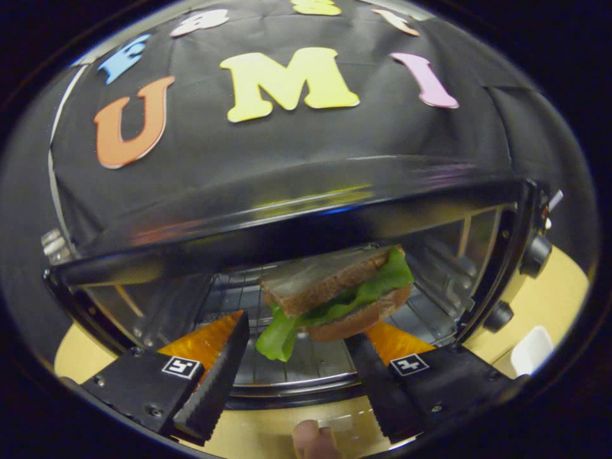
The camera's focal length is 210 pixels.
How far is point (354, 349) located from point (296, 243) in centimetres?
About 8.5cm

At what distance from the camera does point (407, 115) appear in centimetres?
About 44.8cm

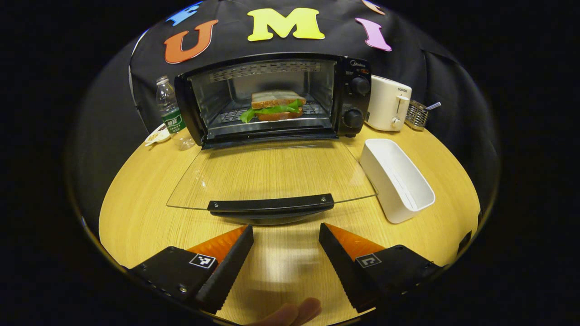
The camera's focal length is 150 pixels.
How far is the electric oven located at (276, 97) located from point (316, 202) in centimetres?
About 19.6cm

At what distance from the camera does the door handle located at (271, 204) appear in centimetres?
About 13.5cm

